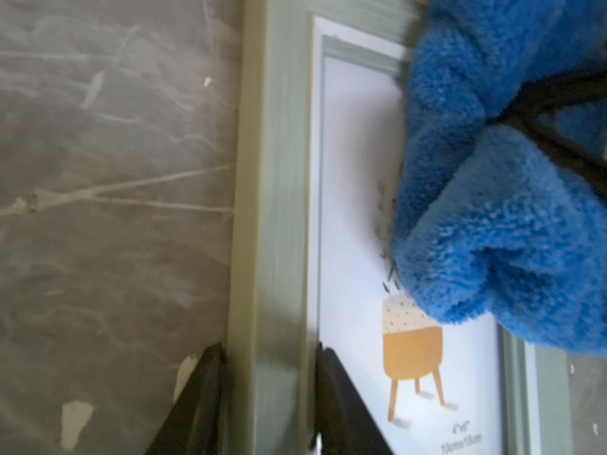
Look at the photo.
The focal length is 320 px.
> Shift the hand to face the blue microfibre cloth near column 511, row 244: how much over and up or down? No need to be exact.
7cm to the right and 4cm up
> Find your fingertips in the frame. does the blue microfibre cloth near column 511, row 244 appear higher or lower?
higher
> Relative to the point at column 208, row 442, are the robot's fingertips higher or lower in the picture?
higher
